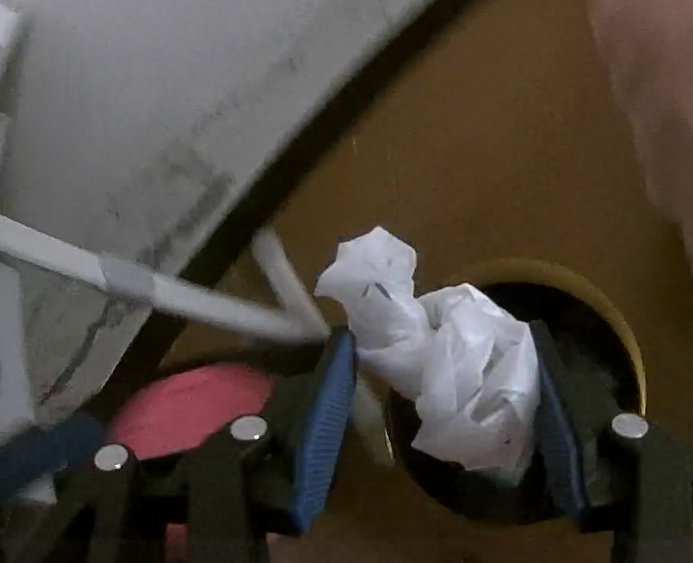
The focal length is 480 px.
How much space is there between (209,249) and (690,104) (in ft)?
3.120

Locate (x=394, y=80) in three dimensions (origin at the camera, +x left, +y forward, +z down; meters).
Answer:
(-0.092, 0.925, -0.417)

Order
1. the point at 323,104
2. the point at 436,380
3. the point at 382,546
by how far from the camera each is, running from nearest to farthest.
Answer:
1. the point at 436,380
2. the point at 382,546
3. the point at 323,104

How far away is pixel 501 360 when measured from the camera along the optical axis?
10.9 centimetres

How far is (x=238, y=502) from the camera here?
0.069 metres

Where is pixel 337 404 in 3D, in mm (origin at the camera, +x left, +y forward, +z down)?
(3, 107, 28)

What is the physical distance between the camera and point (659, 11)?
0.737 ft

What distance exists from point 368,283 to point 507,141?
711 mm

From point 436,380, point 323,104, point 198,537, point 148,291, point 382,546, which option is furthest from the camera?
point 323,104

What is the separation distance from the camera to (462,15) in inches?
34.16

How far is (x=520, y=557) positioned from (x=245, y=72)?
89.0 cm

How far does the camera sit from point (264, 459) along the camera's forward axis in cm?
8.4

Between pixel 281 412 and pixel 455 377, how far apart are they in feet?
0.133

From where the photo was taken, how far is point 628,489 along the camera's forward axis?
66 millimetres

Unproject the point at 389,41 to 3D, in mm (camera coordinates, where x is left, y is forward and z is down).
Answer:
(-71, 842, -466)

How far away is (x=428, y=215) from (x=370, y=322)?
705mm

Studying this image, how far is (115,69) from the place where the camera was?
64.1 cm

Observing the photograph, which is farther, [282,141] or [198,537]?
[282,141]

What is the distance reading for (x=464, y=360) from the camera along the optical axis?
10.7cm

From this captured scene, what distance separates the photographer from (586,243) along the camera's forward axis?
2.043ft

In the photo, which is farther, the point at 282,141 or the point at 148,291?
the point at 282,141

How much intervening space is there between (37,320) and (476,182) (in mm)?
984
